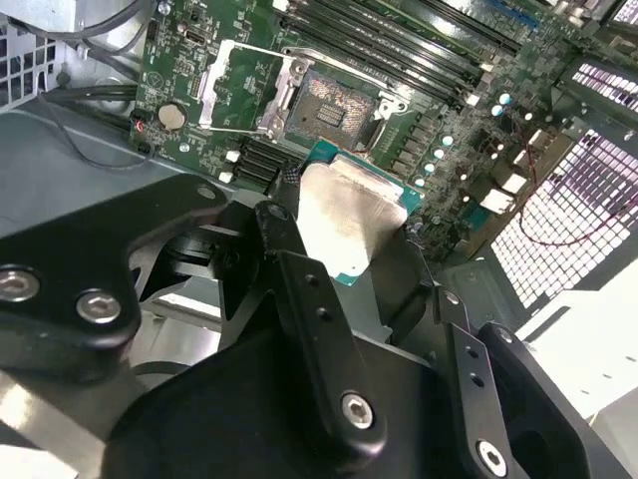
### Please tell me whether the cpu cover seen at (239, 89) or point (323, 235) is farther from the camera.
cpu cover seen at (239, 89)

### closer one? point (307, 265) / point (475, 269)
point (307, 265)

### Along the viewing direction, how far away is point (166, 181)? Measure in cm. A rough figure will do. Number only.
10

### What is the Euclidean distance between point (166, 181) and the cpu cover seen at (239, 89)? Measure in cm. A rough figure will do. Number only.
22

